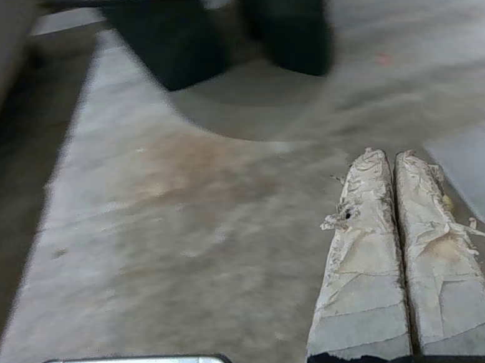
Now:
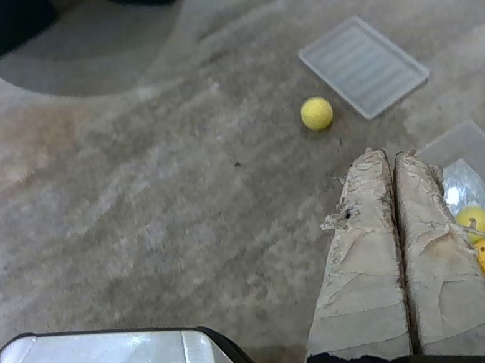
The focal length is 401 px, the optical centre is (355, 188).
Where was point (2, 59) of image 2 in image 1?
[178, 92]
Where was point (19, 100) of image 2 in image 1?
[179, 128]
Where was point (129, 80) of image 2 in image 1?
[270, 132]
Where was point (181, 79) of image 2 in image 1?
[314, 142]
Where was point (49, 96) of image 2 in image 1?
[202, 130]
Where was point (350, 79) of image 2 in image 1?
[471, 179]
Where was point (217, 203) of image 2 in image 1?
[317, 265]
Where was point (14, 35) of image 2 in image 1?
[193, 76]
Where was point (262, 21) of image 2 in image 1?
[398, 107]
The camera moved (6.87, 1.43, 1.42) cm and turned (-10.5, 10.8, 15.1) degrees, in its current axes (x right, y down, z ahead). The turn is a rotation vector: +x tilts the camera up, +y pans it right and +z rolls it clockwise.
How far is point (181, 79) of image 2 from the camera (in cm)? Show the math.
Match in image 1: (314, 142)
Lens distortion: small
Corrected for the turn = (314, 142) rotated by (10.5, -10.8, -15.1) degrees = (211, 86)
Disparity in x = 211 - 181 = 30 px
Pixels from centre = 211 - 355 = -144 px
Depth = (focal length × move right - pixels from centre × move ahead) / disparity = (401 × 6.87 - (-144) × 1.42) / 30 = (2754.87 - (-204.48)) / 30 = 2959.35 / 30 = 98.6 cm
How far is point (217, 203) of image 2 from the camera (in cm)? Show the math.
Match in image 1: (317, 265)
Lens distortion: small
Corrected for the turn = (317, 265) rotated by (10.5, -10.8, -15.1) degrees = (253, 210)
Disparity in x = 253 - 217 = 36 px
Pixels from centre = 253 - 355 = -102 px
Depth = (focal length × move right - pixels from centre × move ahead) / disparity = (401 × 6.87 - (-102) × 1.42) / 36 = (2754.87 - (-144.84)) / 36 = 2899.71 / 36 = 80.5 cm
